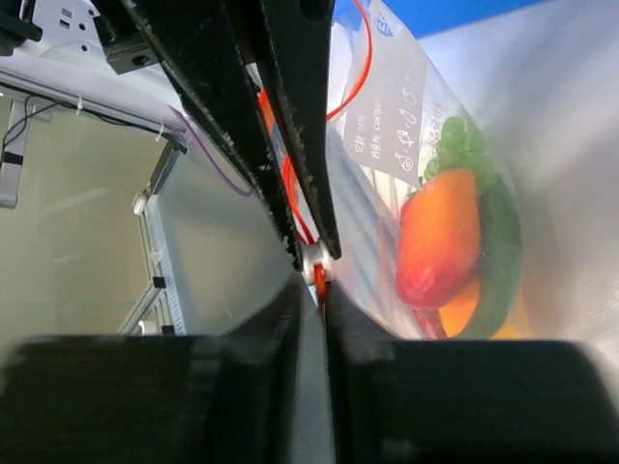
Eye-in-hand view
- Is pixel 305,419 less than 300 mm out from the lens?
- No.
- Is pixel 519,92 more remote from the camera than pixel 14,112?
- No.
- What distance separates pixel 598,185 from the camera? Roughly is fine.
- About 303 mm.
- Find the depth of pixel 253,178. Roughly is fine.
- About 119 mm.
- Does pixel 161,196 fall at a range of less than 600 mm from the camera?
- No.
